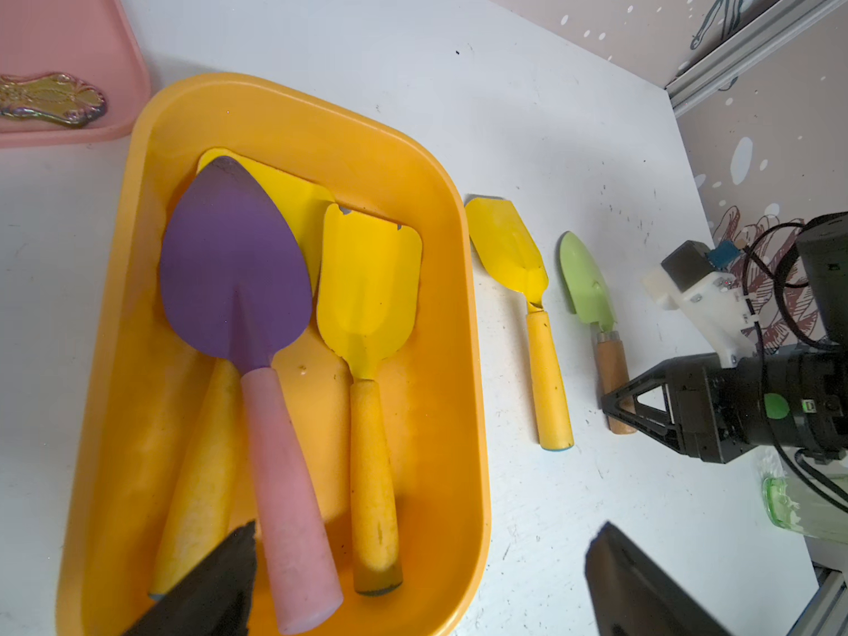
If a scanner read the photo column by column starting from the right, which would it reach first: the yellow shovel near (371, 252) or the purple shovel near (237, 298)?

The yellow shovel.

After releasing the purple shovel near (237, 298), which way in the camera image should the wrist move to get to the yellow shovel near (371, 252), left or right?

Right.

